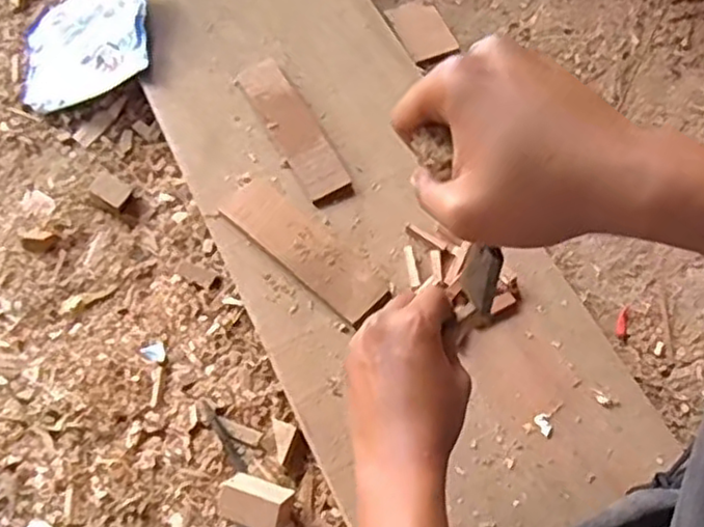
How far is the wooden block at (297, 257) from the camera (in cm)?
68.0
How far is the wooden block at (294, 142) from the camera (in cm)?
74.5
